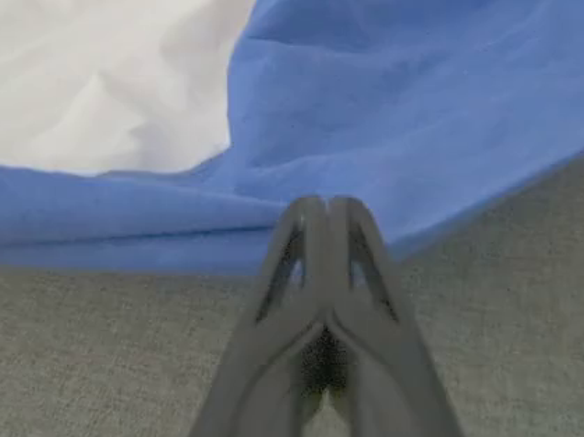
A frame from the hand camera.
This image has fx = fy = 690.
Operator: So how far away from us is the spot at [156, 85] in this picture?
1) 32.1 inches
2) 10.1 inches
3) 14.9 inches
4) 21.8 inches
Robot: 2)
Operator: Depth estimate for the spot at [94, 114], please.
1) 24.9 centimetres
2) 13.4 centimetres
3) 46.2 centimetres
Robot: 1)
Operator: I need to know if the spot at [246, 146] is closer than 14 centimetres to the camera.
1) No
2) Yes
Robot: 1)
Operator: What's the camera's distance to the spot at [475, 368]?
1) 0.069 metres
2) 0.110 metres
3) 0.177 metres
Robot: 3)
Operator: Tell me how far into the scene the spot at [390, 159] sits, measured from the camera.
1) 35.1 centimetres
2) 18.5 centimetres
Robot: 2)
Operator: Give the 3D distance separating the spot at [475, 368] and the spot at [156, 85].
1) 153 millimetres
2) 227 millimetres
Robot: 1)
